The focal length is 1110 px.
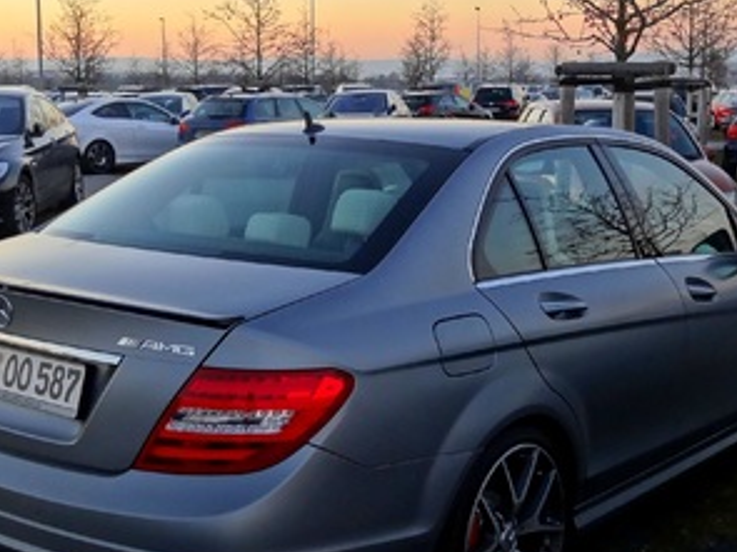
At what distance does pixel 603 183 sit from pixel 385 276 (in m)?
1.37

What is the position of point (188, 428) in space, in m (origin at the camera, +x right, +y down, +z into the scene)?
(-0.44, 0.37, 2.74)

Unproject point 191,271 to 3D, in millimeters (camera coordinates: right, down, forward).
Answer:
(-500, -15, 3134)

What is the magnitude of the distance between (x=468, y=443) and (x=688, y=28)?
1120 centimetres

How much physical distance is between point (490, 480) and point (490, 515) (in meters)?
0.10

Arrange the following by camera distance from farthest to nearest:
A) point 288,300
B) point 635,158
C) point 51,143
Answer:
point 51,143
point 635,158
point 288,300

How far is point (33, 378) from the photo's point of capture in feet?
9.78

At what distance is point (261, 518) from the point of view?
270cm

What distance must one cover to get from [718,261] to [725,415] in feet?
2.01

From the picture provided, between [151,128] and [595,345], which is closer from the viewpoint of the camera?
[595,345]

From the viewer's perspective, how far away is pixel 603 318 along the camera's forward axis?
12.1 feet

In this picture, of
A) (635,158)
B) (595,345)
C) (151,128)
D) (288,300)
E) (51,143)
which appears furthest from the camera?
(151,128)

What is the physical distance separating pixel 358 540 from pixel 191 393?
0.58 m

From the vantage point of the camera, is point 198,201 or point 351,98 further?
point 351,98

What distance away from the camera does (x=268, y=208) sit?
357 centimetres

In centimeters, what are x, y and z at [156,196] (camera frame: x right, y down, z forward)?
(-74, -28, 387)

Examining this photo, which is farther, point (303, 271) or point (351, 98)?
point (351, 98)

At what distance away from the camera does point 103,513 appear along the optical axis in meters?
2.76

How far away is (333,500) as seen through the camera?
2.79 meters

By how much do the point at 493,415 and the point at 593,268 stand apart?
857 mm

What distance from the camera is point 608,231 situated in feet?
13.2

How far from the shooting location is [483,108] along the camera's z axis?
3662 centimetres

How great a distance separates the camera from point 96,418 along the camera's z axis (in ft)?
9.30
